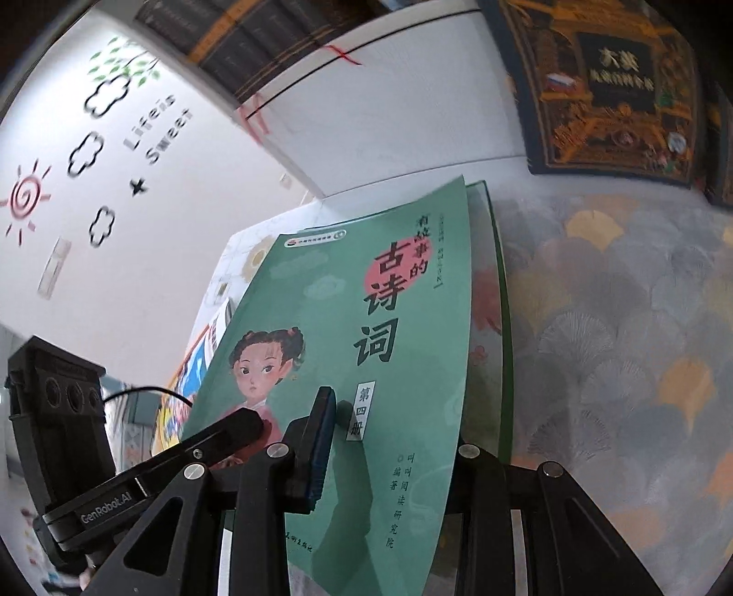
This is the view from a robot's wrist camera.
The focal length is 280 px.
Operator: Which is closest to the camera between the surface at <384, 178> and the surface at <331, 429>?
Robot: surface at <331, 429>
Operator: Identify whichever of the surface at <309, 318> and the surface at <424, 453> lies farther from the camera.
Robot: surface at <309, 318>
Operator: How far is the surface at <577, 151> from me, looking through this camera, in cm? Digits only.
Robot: 16.5
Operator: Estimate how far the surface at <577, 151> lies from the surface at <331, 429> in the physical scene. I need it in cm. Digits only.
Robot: 28.6
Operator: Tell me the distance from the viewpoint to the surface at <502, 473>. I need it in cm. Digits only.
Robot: 6.5
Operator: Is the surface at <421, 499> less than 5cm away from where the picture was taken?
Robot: No
